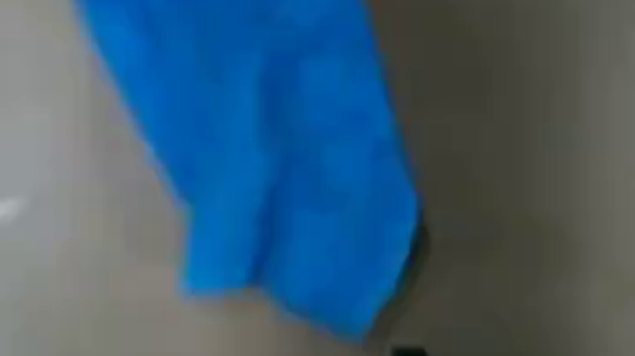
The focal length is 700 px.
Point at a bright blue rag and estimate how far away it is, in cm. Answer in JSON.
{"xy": [242, 52], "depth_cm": 27.6}
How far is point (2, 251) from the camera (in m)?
0.296
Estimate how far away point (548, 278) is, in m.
0.314
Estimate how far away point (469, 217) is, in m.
0.303
